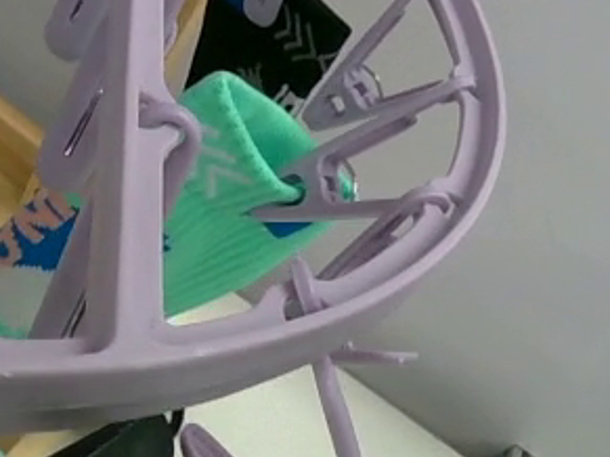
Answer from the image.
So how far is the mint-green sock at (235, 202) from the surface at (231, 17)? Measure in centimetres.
around 6.8 cm
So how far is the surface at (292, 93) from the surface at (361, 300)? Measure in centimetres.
around 14.5 cm
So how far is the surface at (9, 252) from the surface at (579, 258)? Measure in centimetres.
around 50.7 cm
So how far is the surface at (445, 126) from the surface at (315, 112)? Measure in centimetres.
around 38.1 cm
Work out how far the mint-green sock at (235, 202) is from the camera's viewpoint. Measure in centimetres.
around 24.6 cm
